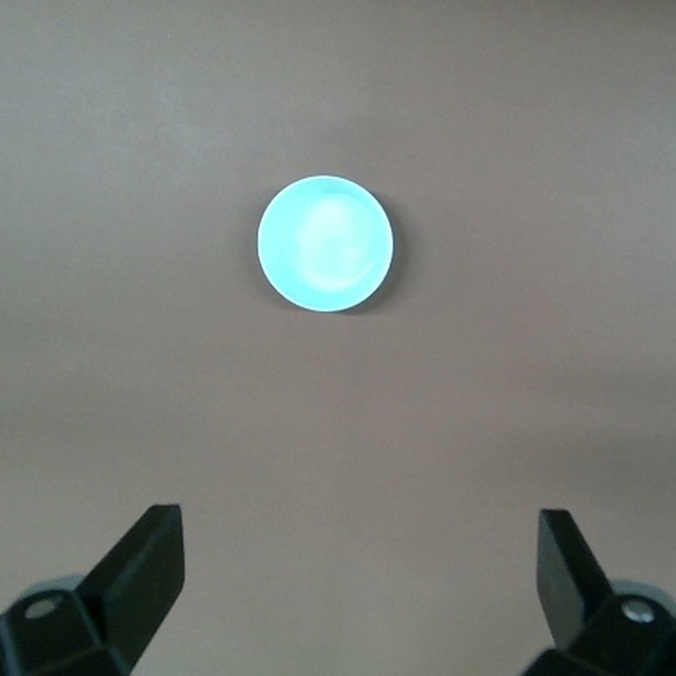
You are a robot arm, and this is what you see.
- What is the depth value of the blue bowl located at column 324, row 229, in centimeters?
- It's about 57.4 cm away.
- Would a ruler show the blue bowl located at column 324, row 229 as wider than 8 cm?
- Yep
